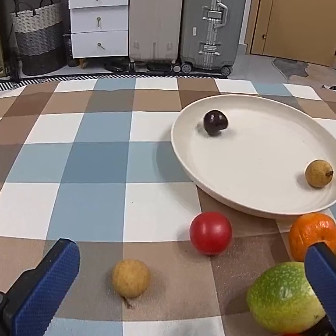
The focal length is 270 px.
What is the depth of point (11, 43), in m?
1.459
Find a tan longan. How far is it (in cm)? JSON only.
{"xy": [319, 173], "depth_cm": 24.5}
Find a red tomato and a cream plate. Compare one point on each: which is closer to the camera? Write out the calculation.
Red tomato: at (211, 233), depth ≈ 18.3 cm
Cream plate: at (260, 195), depth ≈ 24.5 cm
Compare the depths: 18.3 < 24.5
Closer to the camera: red tomato
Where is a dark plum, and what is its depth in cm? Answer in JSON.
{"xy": [214, 122], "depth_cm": 30.2}
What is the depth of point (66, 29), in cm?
142.3
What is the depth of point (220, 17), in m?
1.335
